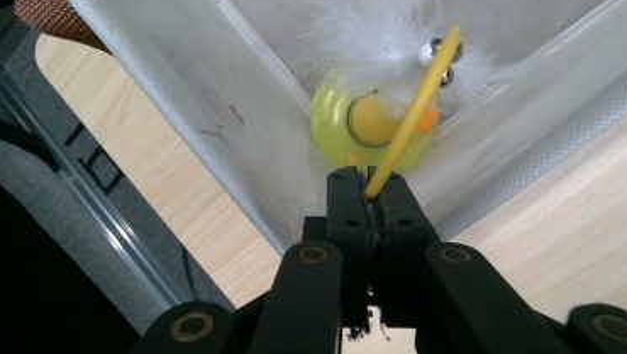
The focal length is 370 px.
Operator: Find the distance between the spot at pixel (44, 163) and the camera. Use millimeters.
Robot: 1199 mm
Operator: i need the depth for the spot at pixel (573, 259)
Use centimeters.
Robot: 28 cm
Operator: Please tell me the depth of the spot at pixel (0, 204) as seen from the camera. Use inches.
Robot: 41 in
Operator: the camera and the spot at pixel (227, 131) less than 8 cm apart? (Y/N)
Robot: N
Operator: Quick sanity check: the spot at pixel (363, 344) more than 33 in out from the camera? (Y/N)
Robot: N
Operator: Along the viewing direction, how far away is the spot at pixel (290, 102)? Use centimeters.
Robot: 29 cm
